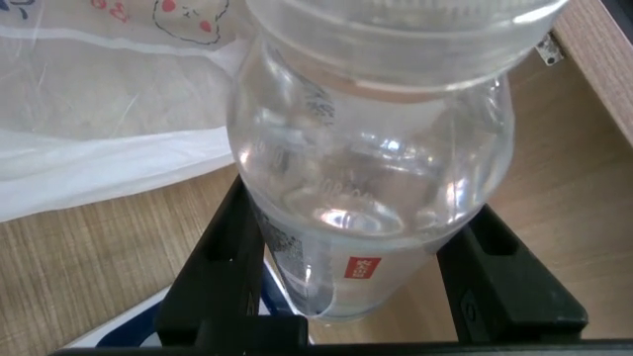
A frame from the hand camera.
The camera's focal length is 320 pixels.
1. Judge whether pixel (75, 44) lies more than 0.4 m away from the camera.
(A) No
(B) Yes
(A)
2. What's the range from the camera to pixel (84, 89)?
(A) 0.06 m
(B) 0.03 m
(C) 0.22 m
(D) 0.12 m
(C)
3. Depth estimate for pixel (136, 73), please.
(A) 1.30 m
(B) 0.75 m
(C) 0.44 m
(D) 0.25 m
(D)
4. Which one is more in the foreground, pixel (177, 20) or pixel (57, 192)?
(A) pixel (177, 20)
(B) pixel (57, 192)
(B)
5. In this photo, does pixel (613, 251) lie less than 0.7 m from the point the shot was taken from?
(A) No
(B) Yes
(B)
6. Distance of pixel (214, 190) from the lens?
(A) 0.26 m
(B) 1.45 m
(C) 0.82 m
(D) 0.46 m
(A)
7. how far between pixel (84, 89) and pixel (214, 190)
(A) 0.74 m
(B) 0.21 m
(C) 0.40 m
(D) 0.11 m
(D)
